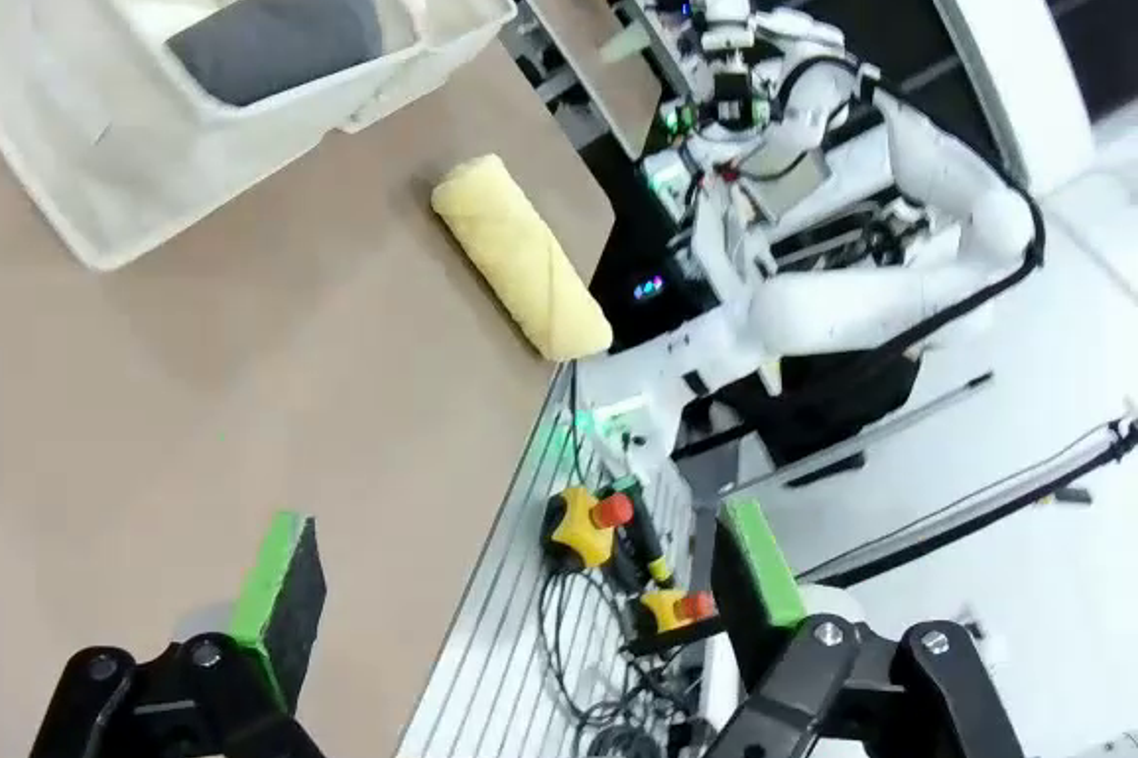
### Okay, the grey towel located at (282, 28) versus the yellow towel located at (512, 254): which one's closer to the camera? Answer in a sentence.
In this photo, of the grey towel located at (282, 28) and the yellow towel located at (512, 254), the one closer to the camera is the grey towel.

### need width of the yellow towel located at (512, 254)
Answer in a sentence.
The width across the yellow towel located at (512, 254) works out to 82 millimeters.

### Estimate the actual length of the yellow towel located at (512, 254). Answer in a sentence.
The true length of the yellow towel located at (512, 254), not its pixel size, is 221 millimeters.

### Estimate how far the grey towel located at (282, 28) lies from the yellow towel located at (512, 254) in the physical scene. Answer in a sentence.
The actual distance between the yellow towel located at (512, 254) and the grey towel located at (282, 28) is close to 351 millimeters.

